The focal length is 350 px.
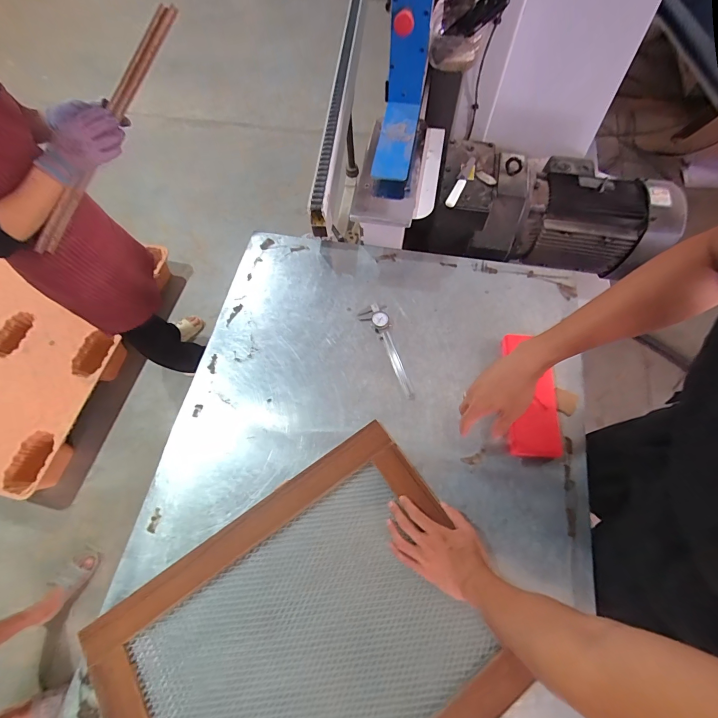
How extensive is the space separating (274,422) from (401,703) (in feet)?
1.601

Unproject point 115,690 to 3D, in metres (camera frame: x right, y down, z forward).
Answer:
(-0.373, 0.506, 0.532)

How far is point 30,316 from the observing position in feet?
4.967

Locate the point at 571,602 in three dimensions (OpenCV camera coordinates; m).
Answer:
(0.350, 0.401, 0.573)

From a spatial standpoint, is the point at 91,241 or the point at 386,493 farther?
the point at 91,241

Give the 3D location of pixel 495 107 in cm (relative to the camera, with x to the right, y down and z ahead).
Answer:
(33.7, -62.2, 86.0)

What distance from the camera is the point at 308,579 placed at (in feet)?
1.946

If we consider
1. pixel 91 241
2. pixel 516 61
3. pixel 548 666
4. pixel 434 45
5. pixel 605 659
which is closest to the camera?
pixel 605 659

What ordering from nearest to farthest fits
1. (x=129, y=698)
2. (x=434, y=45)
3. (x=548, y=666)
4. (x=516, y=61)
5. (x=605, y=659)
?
(x=605, y=659) < (x=548, y=666) < (x=129, y=698) < (x=434, y=45) < (x=516, y=61)

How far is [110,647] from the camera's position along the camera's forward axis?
543 mm

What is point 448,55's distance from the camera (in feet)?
2.353

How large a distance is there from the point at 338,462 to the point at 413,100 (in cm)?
84.6

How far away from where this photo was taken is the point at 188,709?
523 mm

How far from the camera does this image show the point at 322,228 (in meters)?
0.814

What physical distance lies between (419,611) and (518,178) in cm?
89.5

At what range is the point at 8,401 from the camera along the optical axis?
1.386 meters

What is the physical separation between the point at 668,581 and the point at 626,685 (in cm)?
30.1

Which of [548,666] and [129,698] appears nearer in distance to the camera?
[548,666]

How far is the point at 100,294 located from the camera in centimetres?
97.0

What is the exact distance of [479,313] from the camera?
2.562 feet

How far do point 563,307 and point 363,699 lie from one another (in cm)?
80.8

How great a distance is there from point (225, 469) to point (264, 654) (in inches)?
11.77

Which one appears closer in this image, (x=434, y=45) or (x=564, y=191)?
(x=434, y=45)
